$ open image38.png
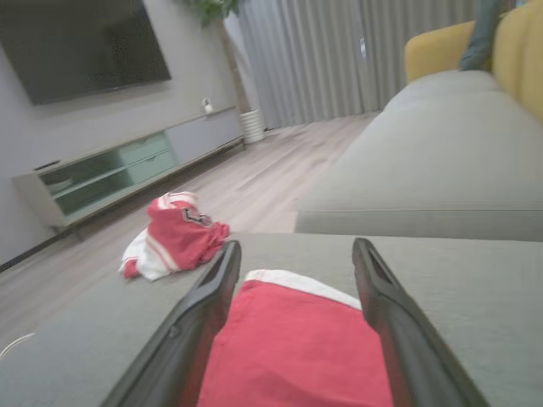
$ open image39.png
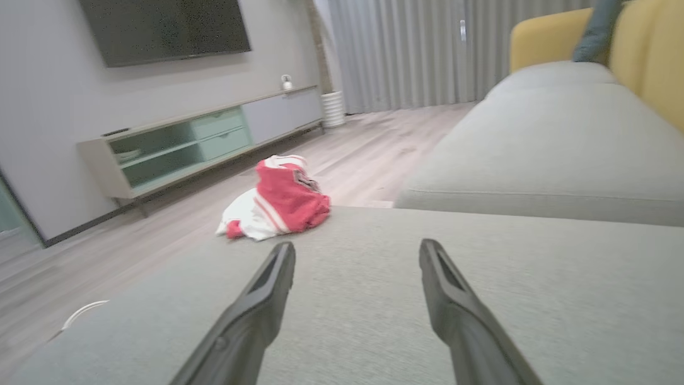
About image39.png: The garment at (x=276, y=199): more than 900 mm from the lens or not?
no

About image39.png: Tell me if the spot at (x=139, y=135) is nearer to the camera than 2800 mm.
yes

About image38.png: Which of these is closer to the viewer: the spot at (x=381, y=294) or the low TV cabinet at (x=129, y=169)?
spot at (x=381, y=294)

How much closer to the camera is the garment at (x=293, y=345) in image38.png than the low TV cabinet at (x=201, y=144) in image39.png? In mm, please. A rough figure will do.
2099

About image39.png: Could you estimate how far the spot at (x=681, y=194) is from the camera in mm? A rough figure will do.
423

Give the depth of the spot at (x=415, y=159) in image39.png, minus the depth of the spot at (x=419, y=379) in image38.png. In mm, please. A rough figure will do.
1911

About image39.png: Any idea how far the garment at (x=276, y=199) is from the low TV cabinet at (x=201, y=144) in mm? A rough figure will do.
2059

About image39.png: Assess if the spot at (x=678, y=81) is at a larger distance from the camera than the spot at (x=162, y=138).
no

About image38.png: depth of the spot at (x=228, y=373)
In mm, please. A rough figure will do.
182

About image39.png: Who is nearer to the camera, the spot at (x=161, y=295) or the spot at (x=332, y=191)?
spot at (x=161, y=295)

